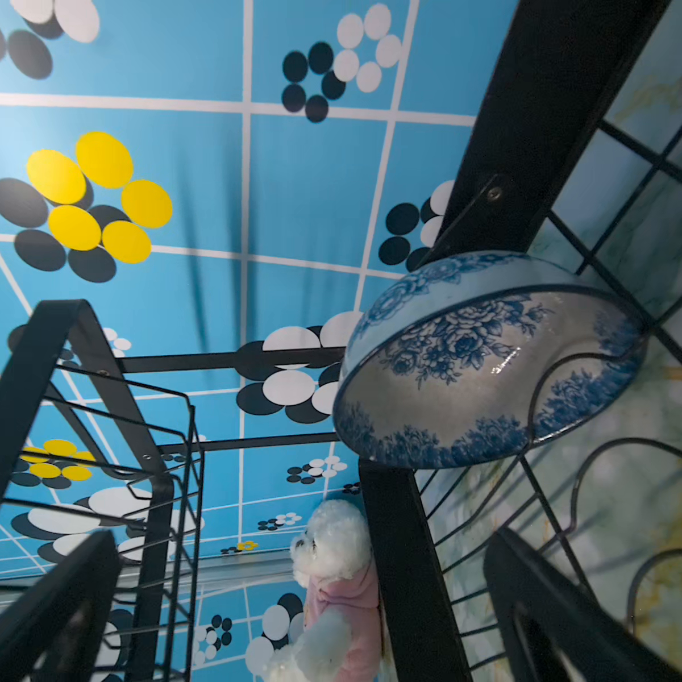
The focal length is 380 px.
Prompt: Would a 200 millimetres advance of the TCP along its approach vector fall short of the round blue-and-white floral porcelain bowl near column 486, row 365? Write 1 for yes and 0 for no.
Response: 0

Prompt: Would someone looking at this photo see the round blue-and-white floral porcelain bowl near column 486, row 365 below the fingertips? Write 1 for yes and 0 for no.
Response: 0

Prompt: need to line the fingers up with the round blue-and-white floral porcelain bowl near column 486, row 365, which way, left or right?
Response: right

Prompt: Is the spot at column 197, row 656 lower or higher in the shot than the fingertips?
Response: lower

